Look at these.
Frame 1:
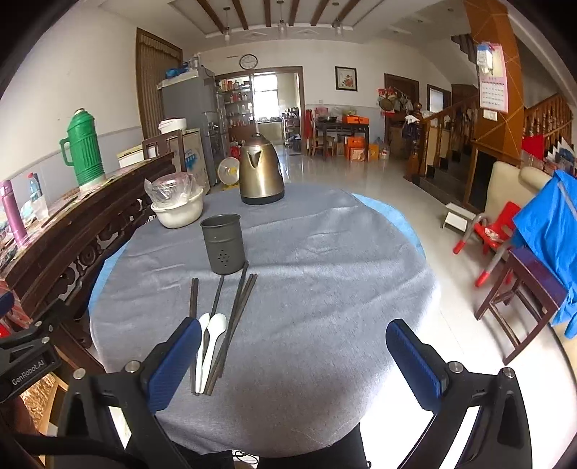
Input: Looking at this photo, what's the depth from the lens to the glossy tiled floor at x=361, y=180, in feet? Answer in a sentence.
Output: Relative to the camera, the glossy tiled floor at x=361, y=180 sits at a depth of 9.2 ft.
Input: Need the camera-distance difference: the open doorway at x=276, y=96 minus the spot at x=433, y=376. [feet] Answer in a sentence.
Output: The extra depth of the open doorway at x=276, y=96 over the spot at x=433, y=376 is 12.1 ft.
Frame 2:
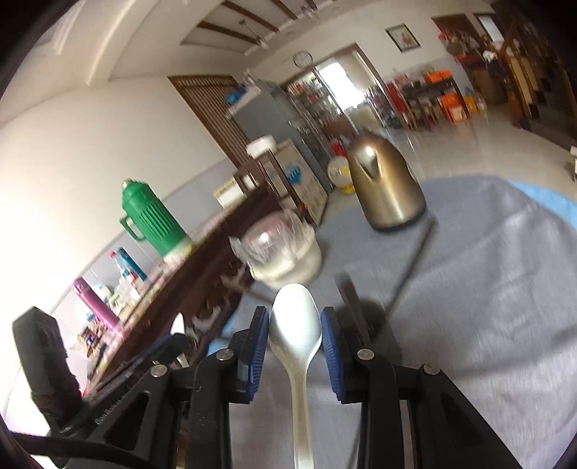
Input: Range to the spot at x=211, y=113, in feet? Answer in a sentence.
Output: From where the picture was taken, the spot at x=211, y=113 is about 7.4 ft away.
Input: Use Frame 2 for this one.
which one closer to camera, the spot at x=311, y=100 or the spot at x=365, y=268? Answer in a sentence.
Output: Of the spot at x=311, y=100 and the spot at x=365, y=268, the shallower in depth is the spot at x=365, y=268.
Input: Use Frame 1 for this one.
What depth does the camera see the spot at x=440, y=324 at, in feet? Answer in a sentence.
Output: Along the camera's viewing axis, the spot at x=440, y=324 is 3.1 ft out.
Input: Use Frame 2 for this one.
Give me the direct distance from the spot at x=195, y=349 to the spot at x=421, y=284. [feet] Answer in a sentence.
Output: The Euclidean distance from the spot at x=195, y=349 to the spot at x=421, y=284 measures 1.7 ft.
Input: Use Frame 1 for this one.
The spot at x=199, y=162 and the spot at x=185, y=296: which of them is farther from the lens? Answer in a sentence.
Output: Of the spot at x=199, y=162 and the spot at x=185, y=296, the one sitting further away is the spot at x=199, y=162.
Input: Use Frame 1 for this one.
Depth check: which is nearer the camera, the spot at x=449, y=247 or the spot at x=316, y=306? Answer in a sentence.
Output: Between the spot at x=316, y=306 and the spot at x=449, y=247, the nearer to the camera turns out to be the spot at x=316, y=306.
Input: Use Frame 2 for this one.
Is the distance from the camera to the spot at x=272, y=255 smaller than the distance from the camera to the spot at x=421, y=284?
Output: no
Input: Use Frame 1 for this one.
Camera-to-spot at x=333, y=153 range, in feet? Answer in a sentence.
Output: The estimated depth of the spot at x=333, y=153 from the camera is 13.3 ft.
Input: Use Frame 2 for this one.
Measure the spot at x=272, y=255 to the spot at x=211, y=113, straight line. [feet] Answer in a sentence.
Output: As the crow flies, the spot at x=272, y=255 to the spot at x=211, y=113 is 8.9 ft.
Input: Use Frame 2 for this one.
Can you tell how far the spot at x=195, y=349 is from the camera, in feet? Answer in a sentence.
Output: The range from the camera to the spot at x=195, y=349 is 1.6 ft.
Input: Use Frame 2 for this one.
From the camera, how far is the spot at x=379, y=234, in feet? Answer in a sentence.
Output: The distance between the lens and the spot at x=379, y=234 is 1.6 ft.
